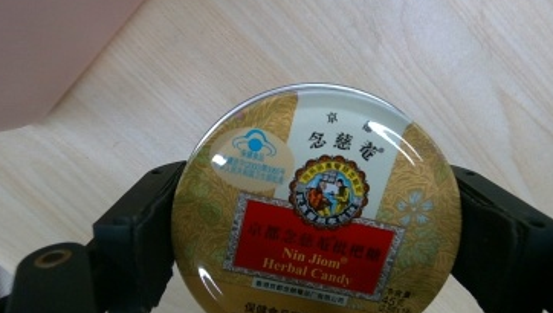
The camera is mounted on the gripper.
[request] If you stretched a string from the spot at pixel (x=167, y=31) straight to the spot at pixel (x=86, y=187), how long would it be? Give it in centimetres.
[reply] It's about 9.3 cm.
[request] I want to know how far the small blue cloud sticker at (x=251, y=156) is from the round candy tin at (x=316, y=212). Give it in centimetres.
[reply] The distance is about 1.7 cm.
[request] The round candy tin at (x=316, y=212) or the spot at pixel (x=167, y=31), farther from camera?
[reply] The spot at pixel (x=167, y=31) is the farther one.
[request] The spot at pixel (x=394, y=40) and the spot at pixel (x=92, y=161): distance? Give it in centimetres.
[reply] It comes to 16.6 cm.
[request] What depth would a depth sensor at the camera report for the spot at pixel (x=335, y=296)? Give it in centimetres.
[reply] Roughly 7.0 cm.
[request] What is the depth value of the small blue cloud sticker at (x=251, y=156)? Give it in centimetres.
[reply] Depth: 6.5 cm.
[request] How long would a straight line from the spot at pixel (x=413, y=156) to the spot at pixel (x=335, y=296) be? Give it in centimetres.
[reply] I get 3.4 cm.
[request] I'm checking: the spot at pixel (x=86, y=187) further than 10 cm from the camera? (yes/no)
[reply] Yes.
